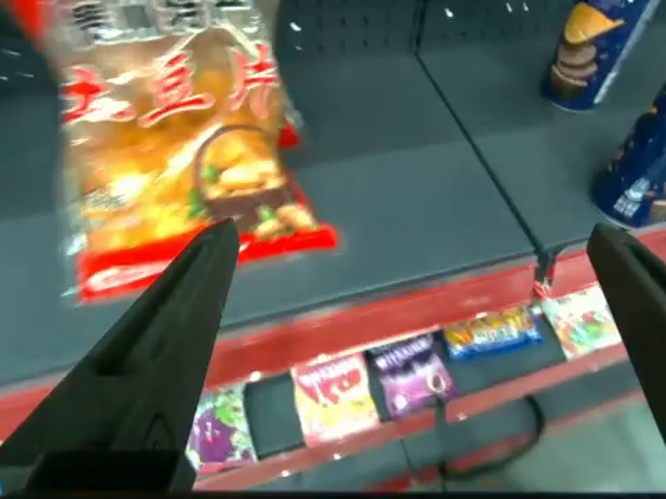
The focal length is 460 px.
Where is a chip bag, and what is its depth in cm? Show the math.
Location: (176, 153)
Endpoints: (64, 152), (289, 100)
Size in pixels = √((289 − 64)² + (152 − 100)²) = 231 px
Actual size ≈ 15.3 cm
Distance from the camera = focal length × actual size ÷ size in pixels = 460 × 15.3 ÷ 231 = 30.5 cm
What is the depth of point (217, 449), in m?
0.633
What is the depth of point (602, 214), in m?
0.403
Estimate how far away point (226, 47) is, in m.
0.304
